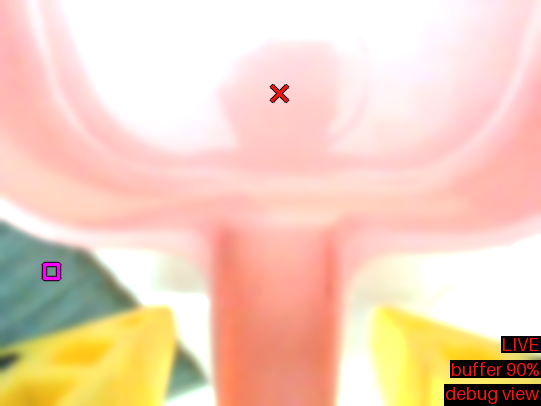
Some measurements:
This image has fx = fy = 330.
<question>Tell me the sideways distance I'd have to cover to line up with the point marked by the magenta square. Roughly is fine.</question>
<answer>It comes to 7cm to the left.</answer>
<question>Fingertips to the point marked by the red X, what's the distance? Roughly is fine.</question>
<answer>It's 6cm.</answer>
